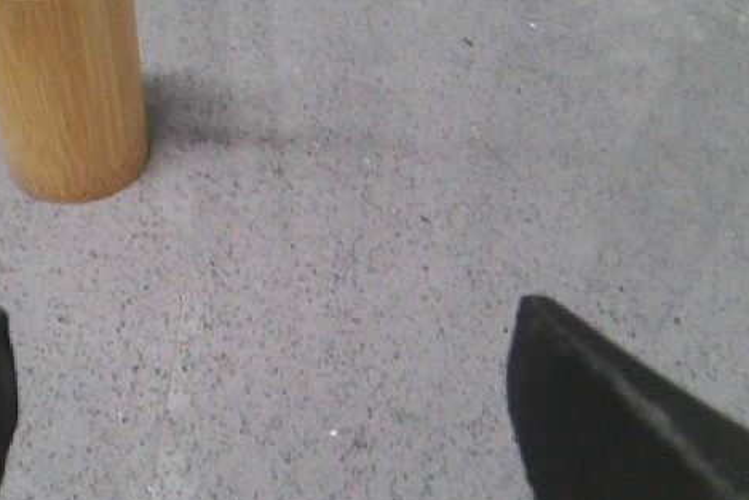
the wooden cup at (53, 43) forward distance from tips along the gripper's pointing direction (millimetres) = 247
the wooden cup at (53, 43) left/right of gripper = left
